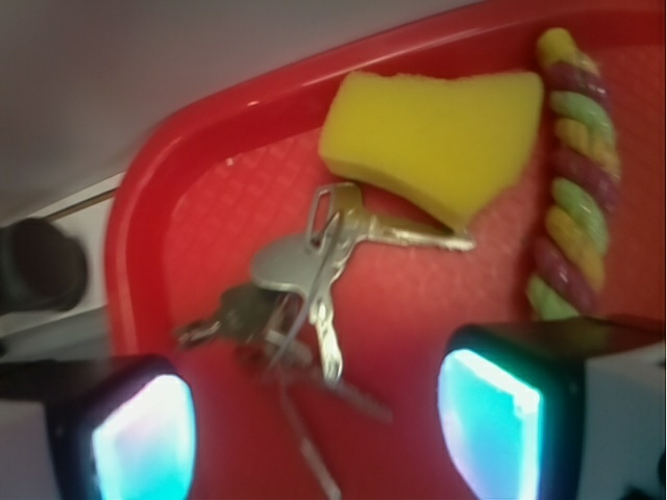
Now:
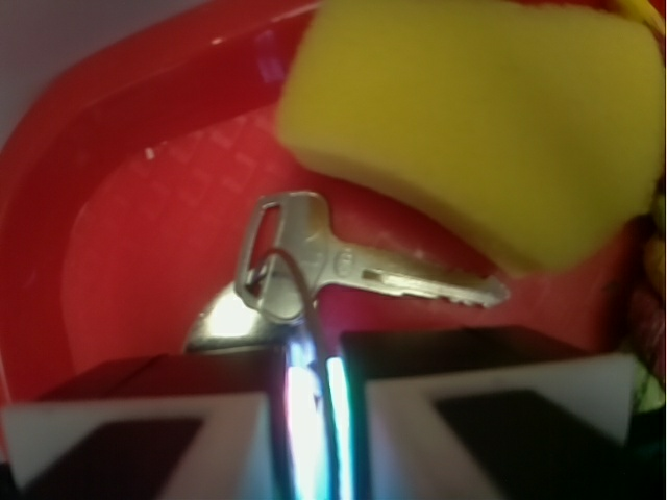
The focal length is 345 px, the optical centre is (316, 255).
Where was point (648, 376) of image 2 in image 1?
[548, 289]
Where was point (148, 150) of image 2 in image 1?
[229, 159]
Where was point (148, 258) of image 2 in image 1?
[227, 229]
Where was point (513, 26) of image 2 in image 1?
[443, 90]
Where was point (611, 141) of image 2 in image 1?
[495, 147]
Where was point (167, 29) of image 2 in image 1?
[247, 85]
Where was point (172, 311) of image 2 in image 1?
[243, 263]
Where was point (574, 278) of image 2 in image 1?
[501, 235]
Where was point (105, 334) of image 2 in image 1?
[195, 281]
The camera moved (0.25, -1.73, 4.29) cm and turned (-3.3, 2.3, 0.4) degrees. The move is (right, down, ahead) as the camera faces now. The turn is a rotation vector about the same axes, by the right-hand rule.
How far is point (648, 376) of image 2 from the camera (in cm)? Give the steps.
Same point in image 1: (548, 289)
Lens distortion: too large to triangulate
Estimated depth ≈ 5.3 cm
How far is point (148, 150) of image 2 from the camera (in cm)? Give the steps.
Same point in image 1: (229, 159)
Lens distortion: small
With the camera's turn undone = (229, 159) rotated by (3.3, -2.3, -0.4) degrees = (212, 137)
Disparity in x = 212 - 148 = 64 px
Pixels from centre = 212 - 316 = -104 px
Depth = (focal length * move right - pixels from centre * move ahead) / disparity = (345 * 0.25 - (-104) * 4.29) / 64 = (86.25 - (-446.16)) / 64 = 532.41 / 64 = 8.3 cm
